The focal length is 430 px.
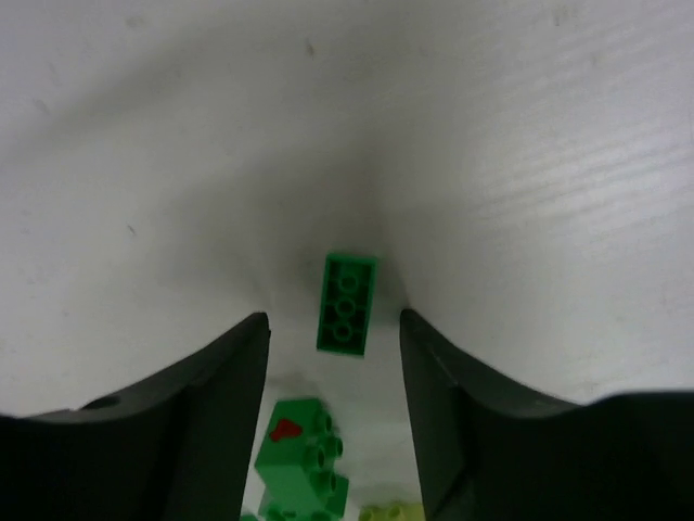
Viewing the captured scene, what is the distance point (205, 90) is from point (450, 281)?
0.096 meters

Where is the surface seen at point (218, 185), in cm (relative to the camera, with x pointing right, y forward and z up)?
(-4.2, 13.6, 2.5)

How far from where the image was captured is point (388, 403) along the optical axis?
179 millimetres

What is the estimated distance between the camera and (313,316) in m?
0.159

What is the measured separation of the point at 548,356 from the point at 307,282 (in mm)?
92

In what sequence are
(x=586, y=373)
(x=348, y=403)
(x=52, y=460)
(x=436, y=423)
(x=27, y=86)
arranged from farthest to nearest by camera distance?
(x=348, y=403), (x=586, y=373), (x=27, y=86), (x=436, y=423), (x=52, y=460)

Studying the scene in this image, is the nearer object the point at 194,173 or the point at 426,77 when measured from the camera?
the point at 426,77

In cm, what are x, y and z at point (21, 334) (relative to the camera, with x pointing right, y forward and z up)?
(-14.6, 18.8, -3.2)

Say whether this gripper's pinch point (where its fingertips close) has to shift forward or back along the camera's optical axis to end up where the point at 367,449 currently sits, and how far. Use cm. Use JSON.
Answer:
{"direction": "forward", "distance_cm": 4.9}

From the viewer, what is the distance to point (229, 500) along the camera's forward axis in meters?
0.097

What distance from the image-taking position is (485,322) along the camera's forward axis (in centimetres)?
15.1

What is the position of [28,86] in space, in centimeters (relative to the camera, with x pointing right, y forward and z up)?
(-9.6, 12.7, 5.3)

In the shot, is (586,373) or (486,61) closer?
(486,61)

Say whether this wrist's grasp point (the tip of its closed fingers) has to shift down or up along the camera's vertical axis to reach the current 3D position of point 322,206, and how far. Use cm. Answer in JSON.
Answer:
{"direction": "up", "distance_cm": 3.7}

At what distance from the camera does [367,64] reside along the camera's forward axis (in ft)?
0.368

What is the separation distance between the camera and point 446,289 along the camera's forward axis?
146 millimetres

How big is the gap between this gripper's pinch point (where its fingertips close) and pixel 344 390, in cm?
4.4

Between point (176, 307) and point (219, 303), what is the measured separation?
0.019m

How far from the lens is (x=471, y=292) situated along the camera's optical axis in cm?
14.5

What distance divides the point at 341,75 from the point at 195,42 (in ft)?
0.132

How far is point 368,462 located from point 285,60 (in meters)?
0.175

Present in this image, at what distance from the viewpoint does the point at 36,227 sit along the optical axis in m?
0.155

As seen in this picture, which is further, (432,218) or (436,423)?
(432,218)

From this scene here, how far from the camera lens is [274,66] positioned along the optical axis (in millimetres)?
115

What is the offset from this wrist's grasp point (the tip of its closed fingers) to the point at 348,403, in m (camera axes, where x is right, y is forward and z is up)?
(0.005, 0.033, -0.040)

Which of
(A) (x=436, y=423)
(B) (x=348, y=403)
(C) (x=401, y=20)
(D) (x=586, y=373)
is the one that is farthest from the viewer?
(B) (x=348, y=403)

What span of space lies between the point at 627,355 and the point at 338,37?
142 millimetres
